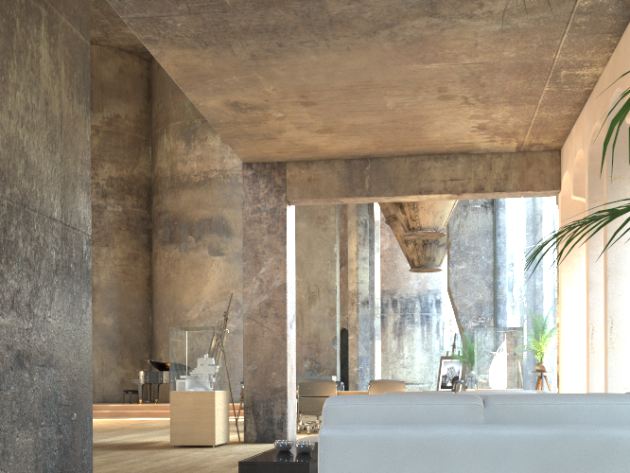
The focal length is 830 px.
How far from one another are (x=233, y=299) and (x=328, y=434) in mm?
23030

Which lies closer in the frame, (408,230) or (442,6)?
(442,6)

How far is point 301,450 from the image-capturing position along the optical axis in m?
4.61

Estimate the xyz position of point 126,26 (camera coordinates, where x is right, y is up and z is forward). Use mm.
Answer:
(-5614, 6107, 26399)

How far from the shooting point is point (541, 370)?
37.5ft

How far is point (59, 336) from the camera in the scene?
4406 millimetres

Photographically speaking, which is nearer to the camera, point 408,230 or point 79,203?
point 79,203

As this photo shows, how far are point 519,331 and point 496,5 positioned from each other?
5001cm

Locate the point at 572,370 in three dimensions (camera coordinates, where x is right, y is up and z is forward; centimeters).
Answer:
(339, -174, 1075)

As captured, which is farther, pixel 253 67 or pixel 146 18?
pixel 253 67

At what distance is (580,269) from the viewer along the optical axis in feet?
36.0

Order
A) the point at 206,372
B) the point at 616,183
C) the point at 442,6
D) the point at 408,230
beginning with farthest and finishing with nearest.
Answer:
1. the point at 206,372
2. the point at 408,230
3. the point at 616,183
4. the point at 442,6

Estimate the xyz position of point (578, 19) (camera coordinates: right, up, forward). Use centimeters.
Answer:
(223, 180, 746)

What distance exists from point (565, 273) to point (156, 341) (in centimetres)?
1784

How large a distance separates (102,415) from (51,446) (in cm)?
1940

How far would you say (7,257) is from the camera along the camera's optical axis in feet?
12.9

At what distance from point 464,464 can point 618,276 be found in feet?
20.3

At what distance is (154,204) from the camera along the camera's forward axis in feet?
89.9

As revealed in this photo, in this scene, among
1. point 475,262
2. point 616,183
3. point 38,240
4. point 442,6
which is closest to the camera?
point 38,240

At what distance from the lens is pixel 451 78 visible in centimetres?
878

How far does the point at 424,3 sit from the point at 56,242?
13.1ft

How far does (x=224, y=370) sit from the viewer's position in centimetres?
3481

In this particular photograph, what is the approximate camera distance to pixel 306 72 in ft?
28.2
